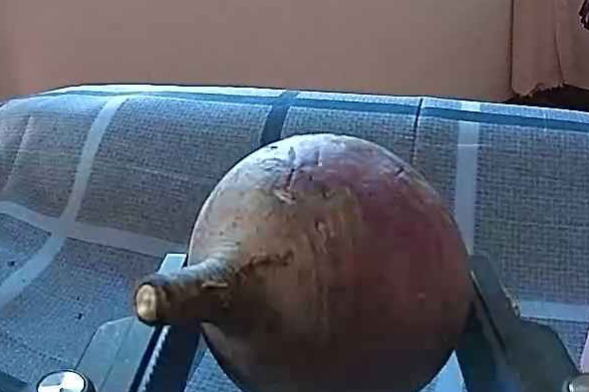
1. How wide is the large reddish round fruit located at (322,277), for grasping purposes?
About 4.7 cm.
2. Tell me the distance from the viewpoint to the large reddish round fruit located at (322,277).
It's about 8.5 cm away.
